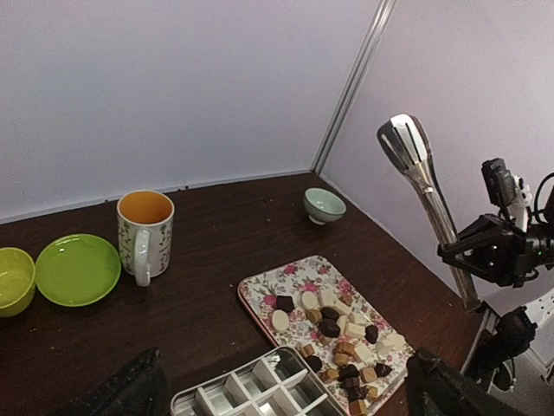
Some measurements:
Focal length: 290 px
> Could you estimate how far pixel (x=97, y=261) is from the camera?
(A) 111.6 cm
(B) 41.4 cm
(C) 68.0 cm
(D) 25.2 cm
(B)
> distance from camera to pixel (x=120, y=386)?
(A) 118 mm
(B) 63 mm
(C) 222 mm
(B)
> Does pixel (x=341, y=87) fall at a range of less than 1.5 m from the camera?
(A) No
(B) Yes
(B)
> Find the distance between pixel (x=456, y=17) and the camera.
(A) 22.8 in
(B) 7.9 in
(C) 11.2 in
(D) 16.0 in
(A)
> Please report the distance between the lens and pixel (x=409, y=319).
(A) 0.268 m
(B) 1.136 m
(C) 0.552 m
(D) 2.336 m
(C)
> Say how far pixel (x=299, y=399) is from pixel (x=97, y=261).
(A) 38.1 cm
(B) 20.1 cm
(A)
